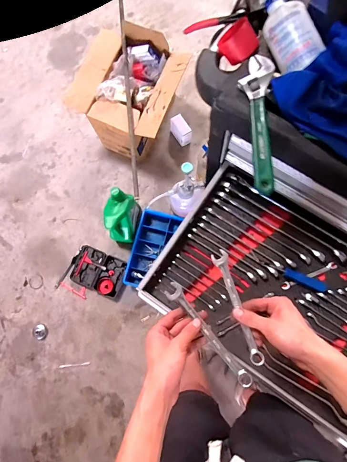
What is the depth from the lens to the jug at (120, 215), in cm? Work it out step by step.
Opposite edges: (118, 187), (118, 243)
True size parallel to the image plane ≈ 26.3 cm
Size in pixels = 243 - 187 = 56 px
Focal length ≈ 300 px
Depth = focal length * true size / size in pixels = 300 * 26.3 / 56 = 140.9 cm
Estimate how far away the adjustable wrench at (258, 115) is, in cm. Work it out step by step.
Opposite edges: (258, 54), (258, 191)
True size parallel to the image plane ≈ 23.6 cm
Size in pixels = 191 - 54 = 137 px
Depth = focal length * true size / size in pixels = 300 * 23.6 / 137 = 51.7 cm
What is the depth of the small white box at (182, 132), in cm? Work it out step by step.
Opposite edges: (172, 117), (189, 143)
True size parallel to the image plane ≈ 16.9 cm
Size in pixels = sqrt((189 - 172)^2 + (143 - 117)^2) = 31 px
Depth = focal length * true size / size in pixels = 300 * 16.9 / 31 = 163.5 cm
